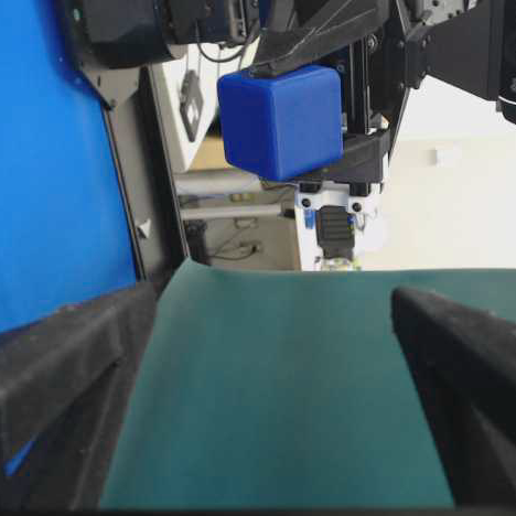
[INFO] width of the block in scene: 5.3 centimetres
